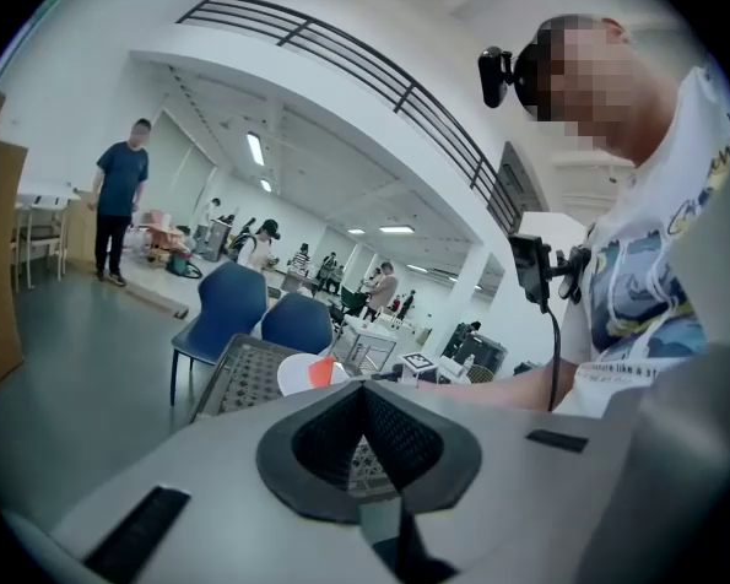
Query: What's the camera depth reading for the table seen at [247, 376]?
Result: The camera is 0.54 m from the table seen at [247, 376].
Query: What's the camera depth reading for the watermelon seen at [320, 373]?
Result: The camera is 0.33 m from the watermelon seen at [320, 373].
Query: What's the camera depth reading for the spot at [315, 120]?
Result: The camera is 1.81 m from the spot at [315, 120].
